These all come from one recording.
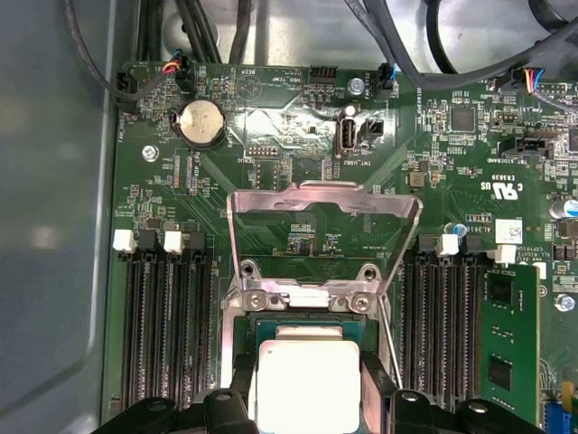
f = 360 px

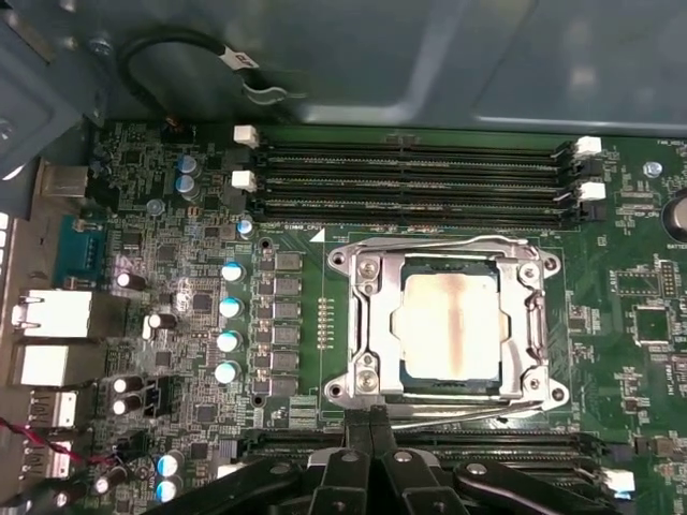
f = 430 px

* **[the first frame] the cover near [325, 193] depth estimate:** 16.6 cm
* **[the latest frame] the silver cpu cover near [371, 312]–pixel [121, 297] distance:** 10.5 cm
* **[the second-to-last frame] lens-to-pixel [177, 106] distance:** 16.6 cm
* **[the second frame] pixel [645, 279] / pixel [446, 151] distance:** 10.6 cm
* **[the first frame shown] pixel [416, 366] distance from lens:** 16.0 cm
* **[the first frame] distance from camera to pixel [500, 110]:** 17.1 cm
